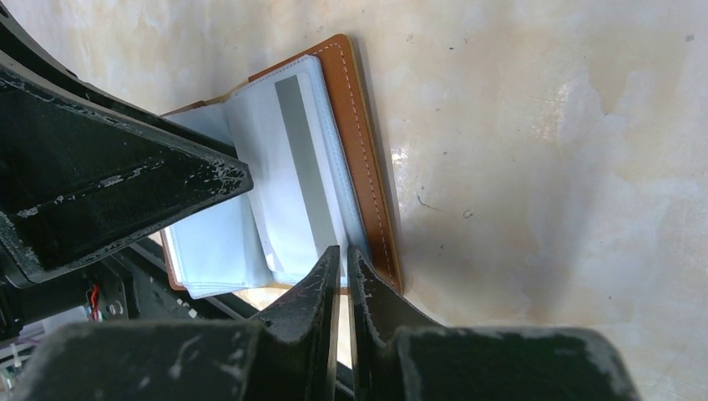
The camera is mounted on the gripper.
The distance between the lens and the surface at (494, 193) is 116 mm.
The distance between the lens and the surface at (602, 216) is 99 mm.
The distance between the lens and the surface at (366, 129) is 135 mm.
